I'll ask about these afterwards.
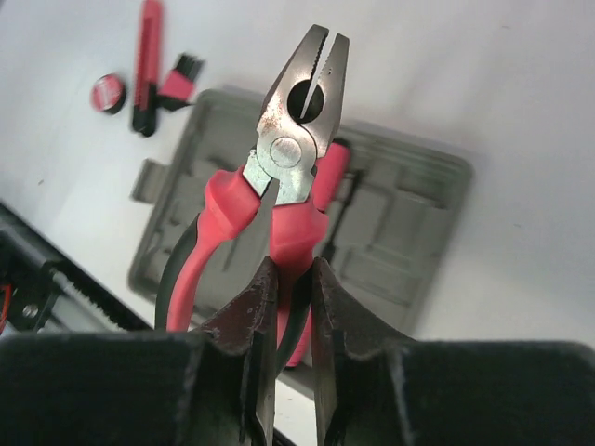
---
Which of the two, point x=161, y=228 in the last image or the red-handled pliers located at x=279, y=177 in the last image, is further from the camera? Point x=161, y=228 in the last image lies farther out.
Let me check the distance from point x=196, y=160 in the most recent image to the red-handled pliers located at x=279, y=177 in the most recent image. About 25.1 cm.
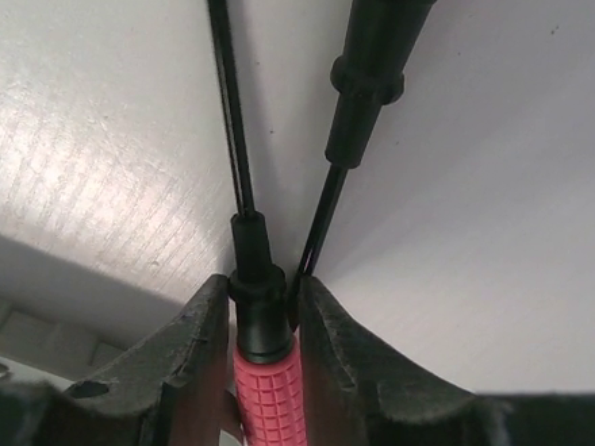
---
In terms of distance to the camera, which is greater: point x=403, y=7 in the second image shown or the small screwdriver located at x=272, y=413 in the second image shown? The small screwdriver located at x=272, y=413 in the second image shown is farther.
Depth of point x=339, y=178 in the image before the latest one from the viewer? Estimated at 28.7 cm.
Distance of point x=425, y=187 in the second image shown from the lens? Its depth is about 14.0 cm.
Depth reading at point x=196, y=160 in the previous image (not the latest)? Somewhere near 35.2 cm.
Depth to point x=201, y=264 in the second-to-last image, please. Point x=201, y=264 in the second-to-last image sits about 14.4 cm away.
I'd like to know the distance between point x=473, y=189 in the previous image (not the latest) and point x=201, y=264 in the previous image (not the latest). About 21.3 cm.
